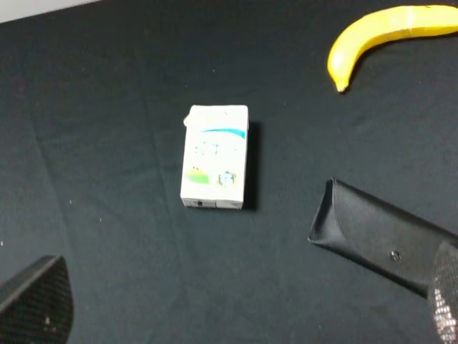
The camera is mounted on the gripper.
width (the milk carton) ... 67 mm.
the banana located at x=386, y=34 → the milk carton located at x=215, y=157 length ... 259 mm.
viewer distance to the milk carton ... 462 mm.
the milk carton long side ... 112 mm.
